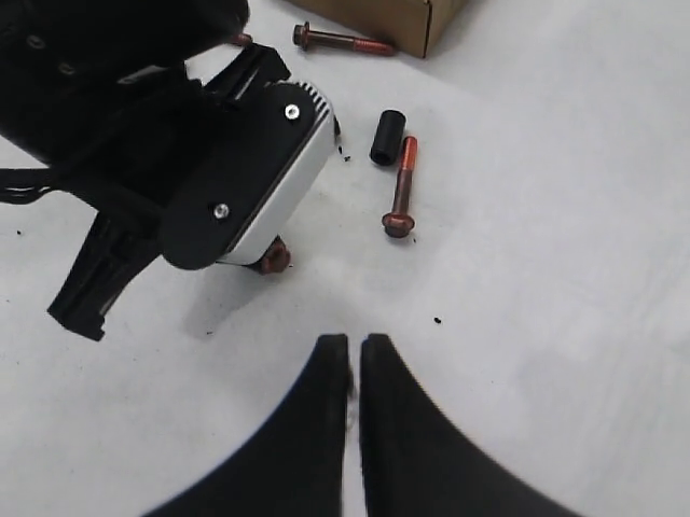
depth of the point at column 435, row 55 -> 39.1cm
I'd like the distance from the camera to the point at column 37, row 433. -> 29.6cm
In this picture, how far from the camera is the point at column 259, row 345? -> 31.0cm
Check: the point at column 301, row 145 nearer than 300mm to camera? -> yep
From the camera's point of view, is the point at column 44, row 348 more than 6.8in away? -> yep
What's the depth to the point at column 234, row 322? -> 31.6cm
